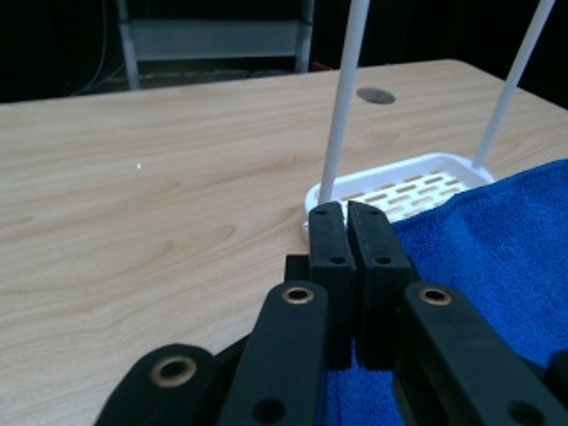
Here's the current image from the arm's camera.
**Question:** Given 200mm, is the point at (481, 130) nearer the camera than that? Answer yes or no.
**Answer:** no

**Question:** Along the camera's depth axis, how much farther is the point at (109, 52) than the point at (43, 274)?
**Answer:** Just about 1511mm.

**Question:** What's the distance to the point at (242, 176) from the camera position?
**Answer:** Estimated at 319mm.

